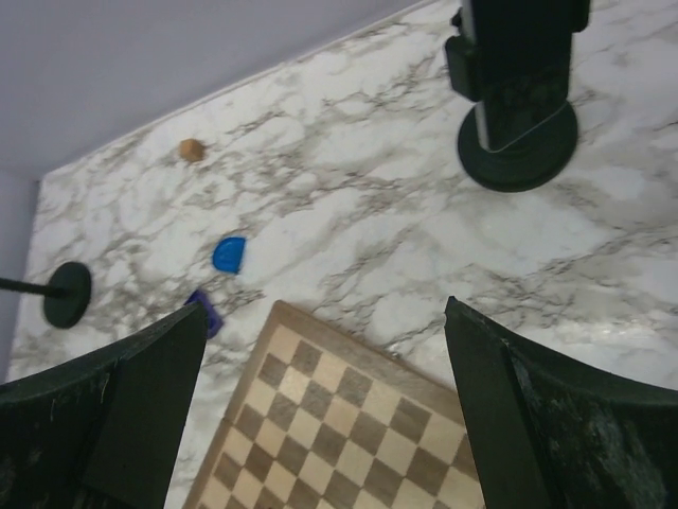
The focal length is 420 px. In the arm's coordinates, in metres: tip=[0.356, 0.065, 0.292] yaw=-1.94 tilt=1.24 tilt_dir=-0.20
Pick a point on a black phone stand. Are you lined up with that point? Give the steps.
Black phone stand: at (533, 159)
Where the gripper would land if lowered vertically: (473, 363)
Gap right in the picture ≈ 0.079 m
Gap up in the picture ≈ 0.182 m
Picture right, in the arm's axes = (cos(yaw), sin(yaw)) = (cos(-1.94), sin(-1.94)) = (-0.361, -0.933)
Picture up, in the arm's axes = (-sin(yaw), cos(yaw)) = (0.933, -0.361)
Move = gap right * picture right + gap up * picture up = 0.079 * (-0.361, -0.933) + 0.182 * (0.933, -0.361) = (0.141, -0.139) m
Target = tip + move = (0.356, 0.065) + (0.141, -0.139) = (0.497, -0.074) m
Distance to move = sqrt(0.141^2 + (-0.139)^2) = 0.198 m
Lined up (within 0.02 m)? 0.198 >= 0.02, so no
